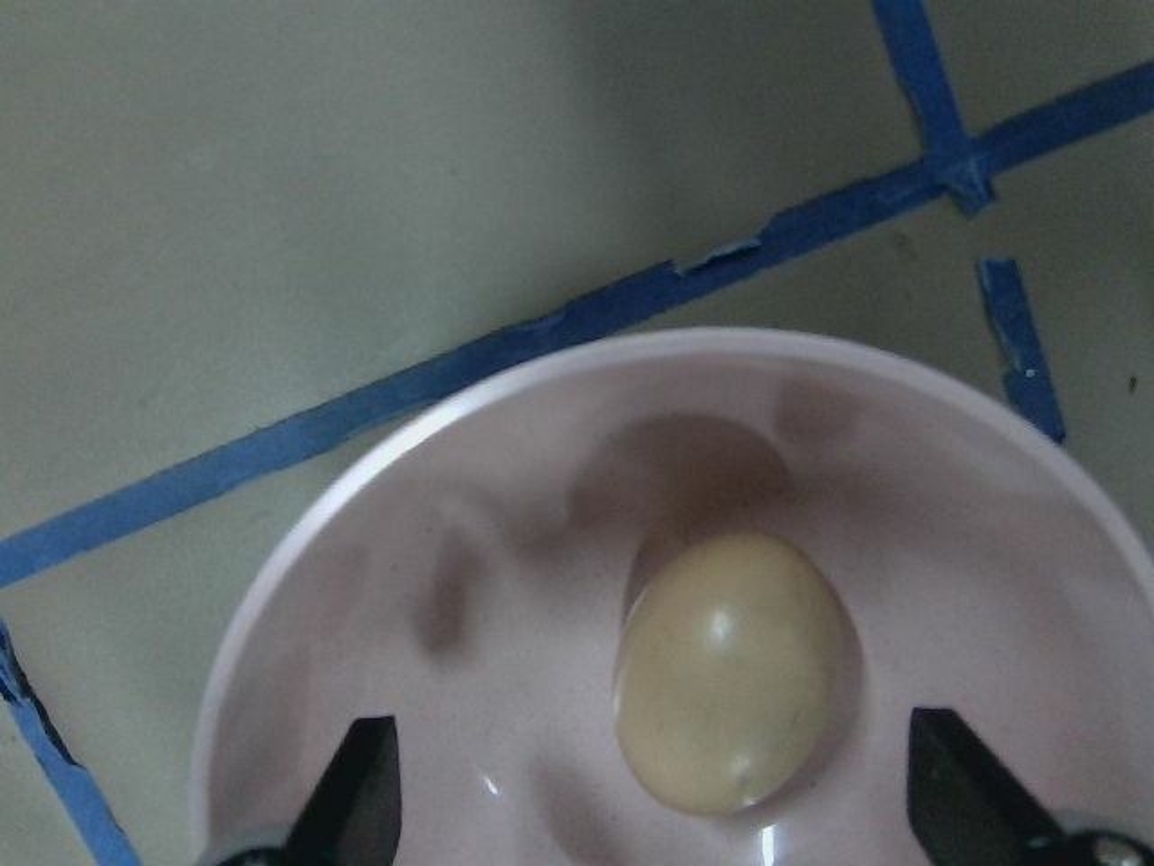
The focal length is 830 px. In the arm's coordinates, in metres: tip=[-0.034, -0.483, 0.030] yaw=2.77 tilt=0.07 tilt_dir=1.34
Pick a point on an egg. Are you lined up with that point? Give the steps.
Egg: at (731, 641)
Where the gripper would land: (646, 735)
Offset right in the picture ≈ 0.015 m
Offset up in the picture ≈ 0.020 m
Picture right, in the arm's axes = (cos(yaw), sin(yaw)) = (cos(2.77), sin(2.77)) = (-0.932, 0.363)
Picture up, in the arm's axes = (-sin(yaw), cos(yaw)) = (-0.363, -0.932)
Move = offset right × picture right + offset up × picture up = 0.015 × (-0.932, 0.363) + 0.020 × (-0.363, -0.932) = (-0.021, -0.013) m
Goal = tip + move = (-0.034, -0.483) + (-0.021, -0.013) = (-0.055, -0.496) m
Distance to move = √((-0.021)² + (-0.013)²) = 0.025 m
Lined up (within 0.02 m)? 0.025 ≥ 0.02, so no
